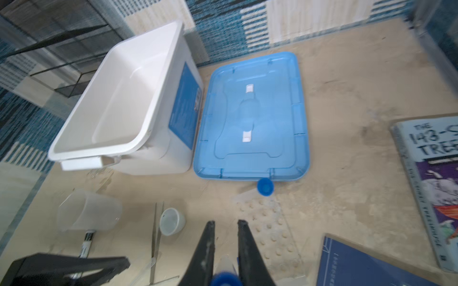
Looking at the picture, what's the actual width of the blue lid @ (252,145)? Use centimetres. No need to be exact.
about 25 cm
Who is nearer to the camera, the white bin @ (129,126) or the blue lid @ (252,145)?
the blue lid
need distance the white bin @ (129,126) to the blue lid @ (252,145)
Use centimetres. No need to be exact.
about 35 cm
